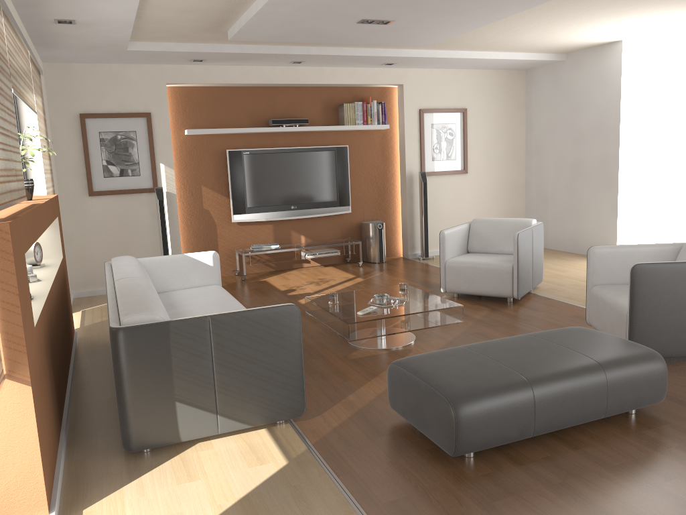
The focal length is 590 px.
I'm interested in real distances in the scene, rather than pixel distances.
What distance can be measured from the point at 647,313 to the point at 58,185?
5.75 metres

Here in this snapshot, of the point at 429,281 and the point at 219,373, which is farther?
the point at 429,281

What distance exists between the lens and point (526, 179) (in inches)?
342

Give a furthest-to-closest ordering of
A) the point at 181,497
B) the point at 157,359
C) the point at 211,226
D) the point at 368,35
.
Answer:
1. the point at 211,226
2. the point at 368,35
3. the point at 157,359
4. the point at 181,497

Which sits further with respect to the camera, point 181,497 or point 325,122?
point 325,122

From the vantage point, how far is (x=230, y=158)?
23.6 feet

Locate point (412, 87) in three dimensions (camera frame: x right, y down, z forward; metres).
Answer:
(0.91, -2.24, 7.82)

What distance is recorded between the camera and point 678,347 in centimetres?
370

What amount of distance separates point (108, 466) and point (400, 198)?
5975mm

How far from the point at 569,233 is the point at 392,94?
3024mm

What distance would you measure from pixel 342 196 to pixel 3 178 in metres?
5.38

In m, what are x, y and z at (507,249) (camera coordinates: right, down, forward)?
(1.63, -0.08, 5.90)

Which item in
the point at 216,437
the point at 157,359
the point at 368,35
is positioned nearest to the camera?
the point at 157,359

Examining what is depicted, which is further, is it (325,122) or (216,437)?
(325,122)

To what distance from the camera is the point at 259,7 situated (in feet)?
14.6

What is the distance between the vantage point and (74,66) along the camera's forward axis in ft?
20.7

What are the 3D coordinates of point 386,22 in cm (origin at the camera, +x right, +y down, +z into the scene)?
(37, -202, 510)

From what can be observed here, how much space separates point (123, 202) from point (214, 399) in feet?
14.3

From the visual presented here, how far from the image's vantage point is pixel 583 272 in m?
6.67

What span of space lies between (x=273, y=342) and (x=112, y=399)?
4.22 ft

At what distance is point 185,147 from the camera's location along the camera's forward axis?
23.2 feet

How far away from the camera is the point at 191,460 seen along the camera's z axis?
2.81 m

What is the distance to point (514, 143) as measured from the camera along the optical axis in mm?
8549
